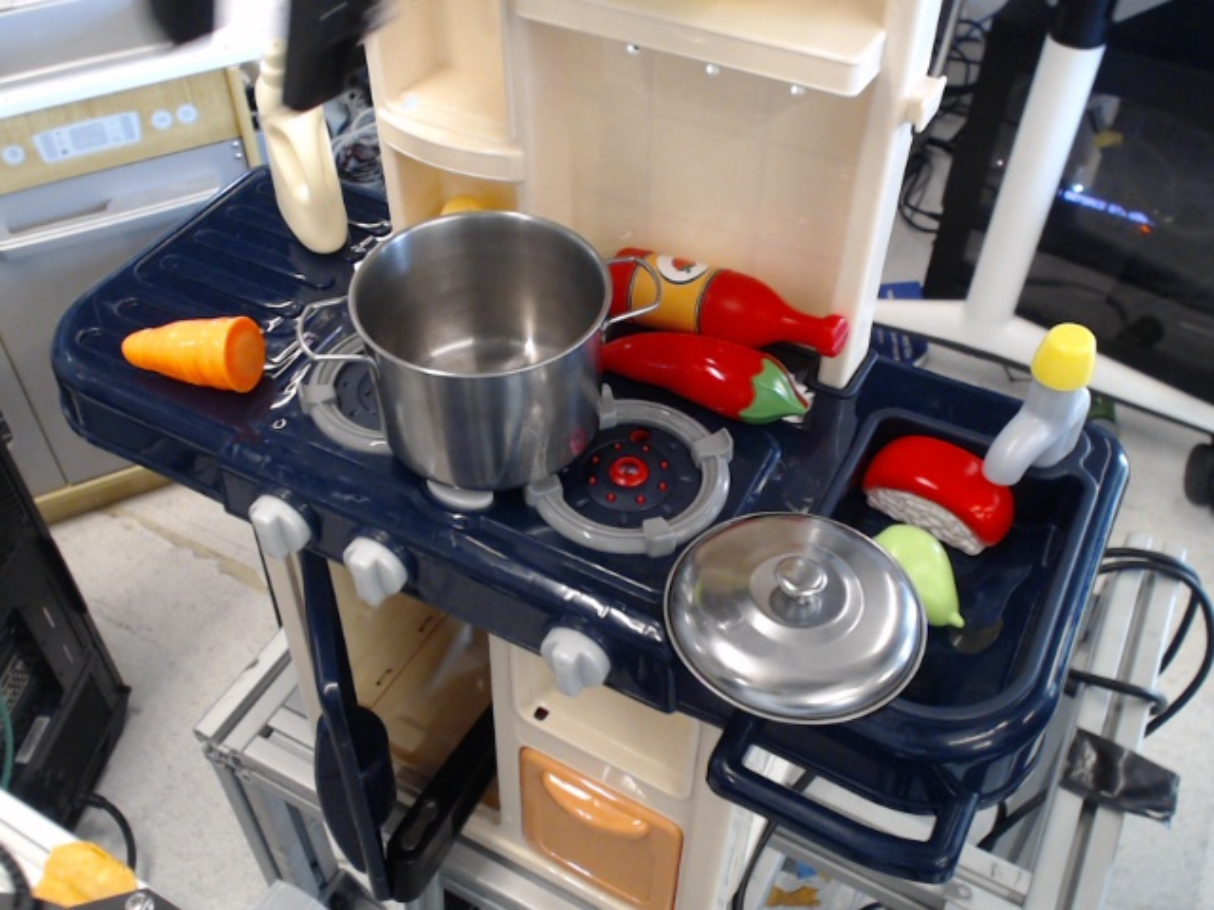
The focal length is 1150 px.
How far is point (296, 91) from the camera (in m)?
0.369
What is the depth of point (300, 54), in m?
0.359
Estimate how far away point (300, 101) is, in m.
0.370
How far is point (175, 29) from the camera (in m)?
0.385
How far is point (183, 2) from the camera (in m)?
0.382
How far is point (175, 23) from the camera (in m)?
0.384
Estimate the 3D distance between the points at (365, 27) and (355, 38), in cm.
0.7
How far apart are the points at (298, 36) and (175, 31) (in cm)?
6.0
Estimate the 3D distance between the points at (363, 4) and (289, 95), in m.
0.042
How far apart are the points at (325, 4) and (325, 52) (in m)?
0.016
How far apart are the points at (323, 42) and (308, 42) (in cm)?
0.5
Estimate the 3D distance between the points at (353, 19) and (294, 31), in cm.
1.8
